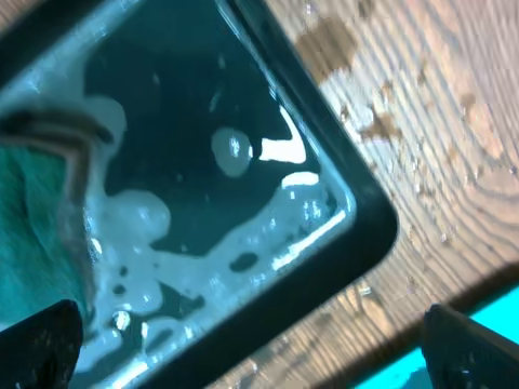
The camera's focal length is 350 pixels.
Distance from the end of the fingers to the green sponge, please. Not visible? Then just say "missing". 13.7 cm from the fingertips.
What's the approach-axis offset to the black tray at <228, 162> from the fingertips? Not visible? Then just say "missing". Close to 11.1 cm.
